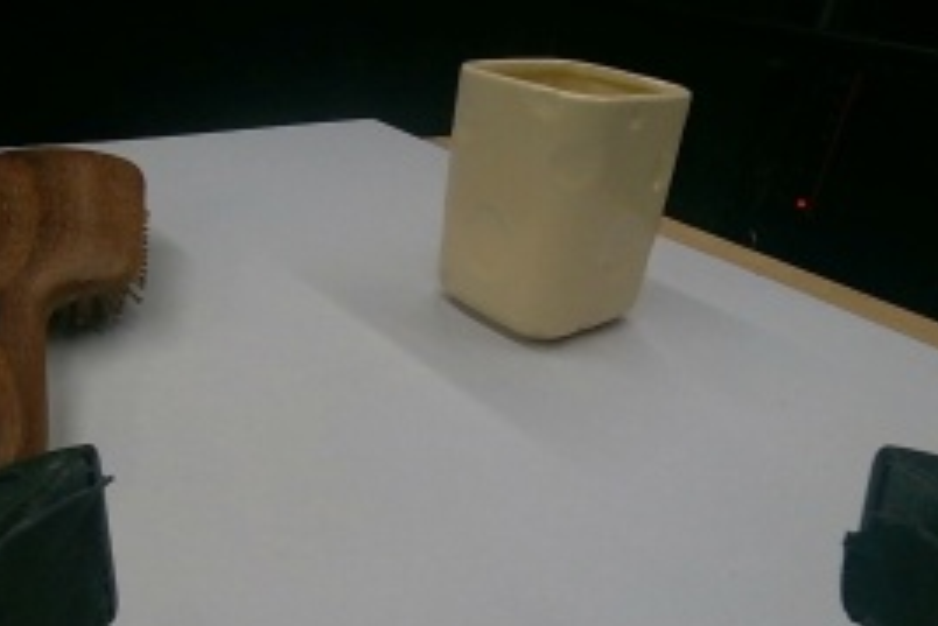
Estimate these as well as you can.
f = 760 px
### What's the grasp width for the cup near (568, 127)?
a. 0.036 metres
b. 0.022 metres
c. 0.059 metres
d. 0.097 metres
d

